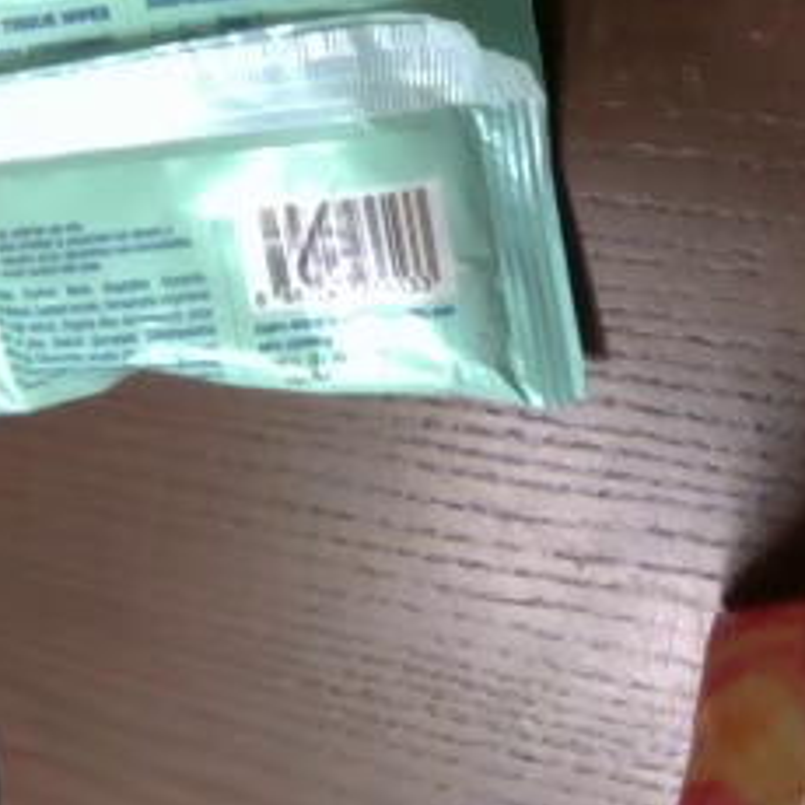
The depth of the barcode at x=344, y=250 is 15.3 cm.
The estimated width of the barcode at x=344, y=250 is 1.5 cm.
The estimated length of the barcode at x=344, y=250 is 2.8 cm.
The z-distance from the camera to the teal packet at x=243, y=211 is 15.3 cm.
